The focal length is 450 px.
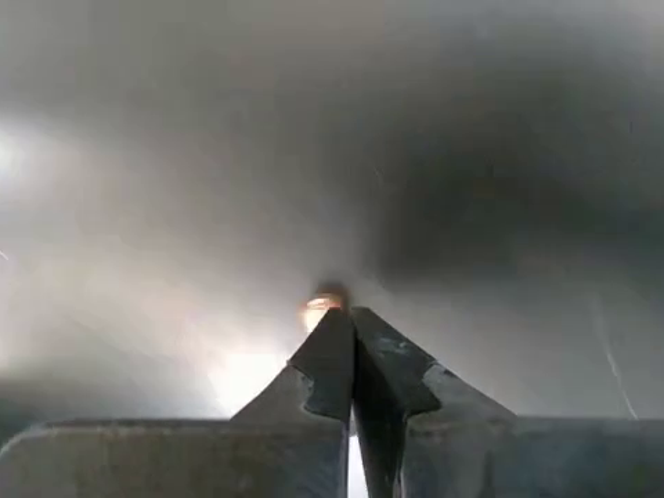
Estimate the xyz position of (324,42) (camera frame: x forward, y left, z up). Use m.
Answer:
(0.102, 0.002, 0.047)

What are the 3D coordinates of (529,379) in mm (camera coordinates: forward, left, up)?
(116, -49, -33)

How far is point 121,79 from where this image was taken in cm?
12.4

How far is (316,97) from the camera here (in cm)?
10.7

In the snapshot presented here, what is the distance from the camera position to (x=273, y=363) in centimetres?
14.5

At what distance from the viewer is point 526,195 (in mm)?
100

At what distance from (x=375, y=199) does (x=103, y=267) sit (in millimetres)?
106

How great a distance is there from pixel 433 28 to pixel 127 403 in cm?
17.9

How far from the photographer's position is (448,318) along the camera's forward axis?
11.7cm

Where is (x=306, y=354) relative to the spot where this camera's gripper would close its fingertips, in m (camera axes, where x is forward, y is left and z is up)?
(-0.032, 0.006, 0.001)

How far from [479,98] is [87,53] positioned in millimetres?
109

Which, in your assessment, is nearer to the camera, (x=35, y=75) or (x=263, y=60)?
(x=263, y=60)

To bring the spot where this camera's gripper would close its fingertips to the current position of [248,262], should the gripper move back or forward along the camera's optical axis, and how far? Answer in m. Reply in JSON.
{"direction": "forward", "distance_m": 0.023}

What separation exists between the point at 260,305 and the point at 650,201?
10.0 centimetres

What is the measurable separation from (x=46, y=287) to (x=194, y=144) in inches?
4.08

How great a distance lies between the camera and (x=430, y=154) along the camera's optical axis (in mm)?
104

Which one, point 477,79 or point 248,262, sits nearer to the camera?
point 477,79

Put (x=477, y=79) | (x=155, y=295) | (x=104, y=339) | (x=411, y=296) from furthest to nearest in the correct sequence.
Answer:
(x=104, y=339) → (x=155, y=295) → (x=411, y=296) → (x=477, y=79)

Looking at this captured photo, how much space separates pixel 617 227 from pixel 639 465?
0.073 meters

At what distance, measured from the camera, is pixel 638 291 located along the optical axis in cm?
10.0

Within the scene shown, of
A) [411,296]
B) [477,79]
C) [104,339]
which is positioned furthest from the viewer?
[104,339]

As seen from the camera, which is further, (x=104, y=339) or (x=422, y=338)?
(x=104, y=339)

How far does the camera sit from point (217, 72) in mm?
113

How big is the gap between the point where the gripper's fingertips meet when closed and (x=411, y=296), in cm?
2.2

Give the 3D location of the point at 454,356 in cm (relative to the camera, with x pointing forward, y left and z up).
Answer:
(12.1, -3.2, -2.8)

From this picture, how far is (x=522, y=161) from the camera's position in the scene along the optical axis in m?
0.098

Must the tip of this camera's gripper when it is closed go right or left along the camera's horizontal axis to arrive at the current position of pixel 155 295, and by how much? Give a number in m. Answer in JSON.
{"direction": "left", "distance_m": 0.064}
